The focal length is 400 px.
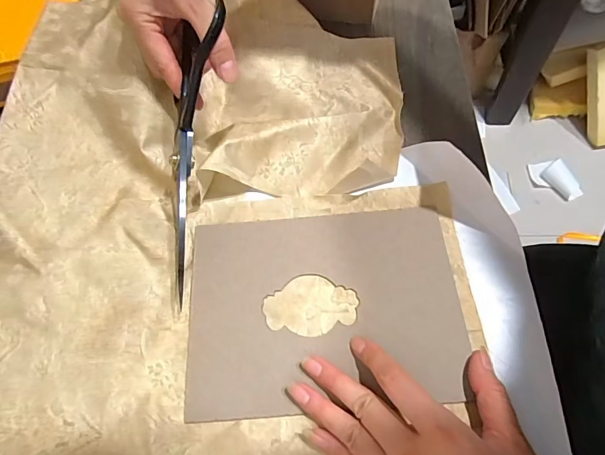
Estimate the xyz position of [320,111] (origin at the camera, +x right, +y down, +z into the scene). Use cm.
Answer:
(1.7, -10.9, 37.9)

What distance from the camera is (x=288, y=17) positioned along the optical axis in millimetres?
417

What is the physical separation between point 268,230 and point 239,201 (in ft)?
0.13

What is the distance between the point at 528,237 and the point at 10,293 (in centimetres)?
115.2

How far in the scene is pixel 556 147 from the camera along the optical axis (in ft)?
4.01

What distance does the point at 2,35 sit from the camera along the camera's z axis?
480 mm

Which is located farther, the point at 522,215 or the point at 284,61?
the point at 522,215

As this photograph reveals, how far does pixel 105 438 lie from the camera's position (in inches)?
10.11

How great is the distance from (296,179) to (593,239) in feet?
3.43

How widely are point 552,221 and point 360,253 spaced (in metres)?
1.00

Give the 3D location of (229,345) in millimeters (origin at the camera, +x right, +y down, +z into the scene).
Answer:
(-54, 87, 297)

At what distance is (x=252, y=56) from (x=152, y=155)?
14.3cm

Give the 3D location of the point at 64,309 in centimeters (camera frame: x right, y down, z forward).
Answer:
(-17.2, 5.9, 29.0)

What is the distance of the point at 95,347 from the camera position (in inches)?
11.30

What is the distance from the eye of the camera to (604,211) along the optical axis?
107.9 cm

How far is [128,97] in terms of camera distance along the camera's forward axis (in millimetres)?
339

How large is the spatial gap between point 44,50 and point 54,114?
0.05m

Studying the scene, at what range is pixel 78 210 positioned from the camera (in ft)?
1.08

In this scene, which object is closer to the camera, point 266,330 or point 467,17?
point 266,330

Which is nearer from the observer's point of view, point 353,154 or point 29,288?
point 29,288

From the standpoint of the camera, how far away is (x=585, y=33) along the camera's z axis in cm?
124.0

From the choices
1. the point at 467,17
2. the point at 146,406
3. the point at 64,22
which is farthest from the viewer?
the point at 467,17

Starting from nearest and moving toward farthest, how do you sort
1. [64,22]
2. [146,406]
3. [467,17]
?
[146,406] → [64,22] → [467,17]
